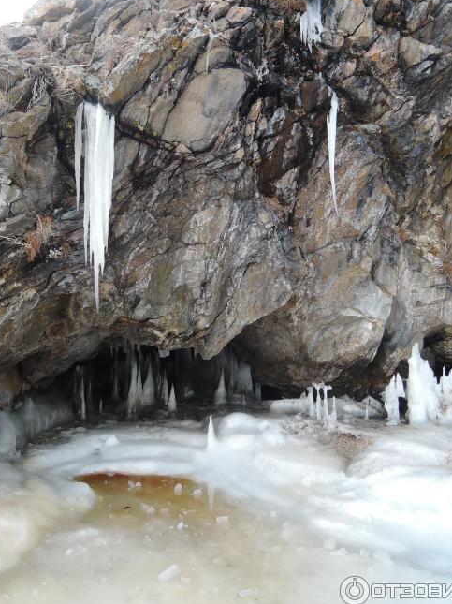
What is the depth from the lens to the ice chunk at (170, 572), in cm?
619.5
